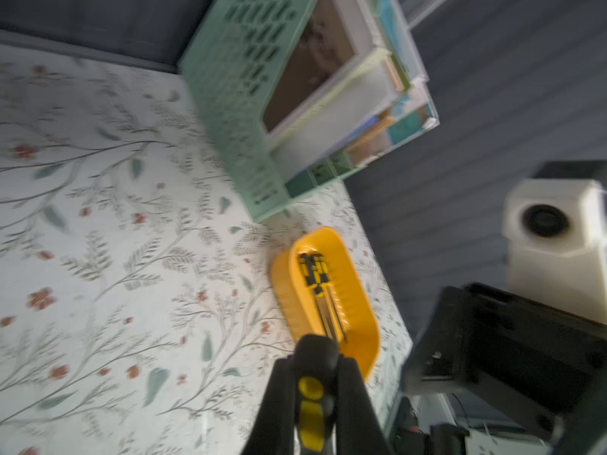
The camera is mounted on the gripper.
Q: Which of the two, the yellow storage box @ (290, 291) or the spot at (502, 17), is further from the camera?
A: The spot at (502, 17) is the farther one.
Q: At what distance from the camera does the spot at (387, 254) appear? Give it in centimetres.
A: That's 73.3 centimetres.
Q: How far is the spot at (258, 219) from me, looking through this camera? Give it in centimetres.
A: I'd say 41.5 centimetres.
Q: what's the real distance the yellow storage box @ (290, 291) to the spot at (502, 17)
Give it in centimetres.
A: approx 61.8 centimetres
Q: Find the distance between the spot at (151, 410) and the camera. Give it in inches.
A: It's about 10.0 inches away.
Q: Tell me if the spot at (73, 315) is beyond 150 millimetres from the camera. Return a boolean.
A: True
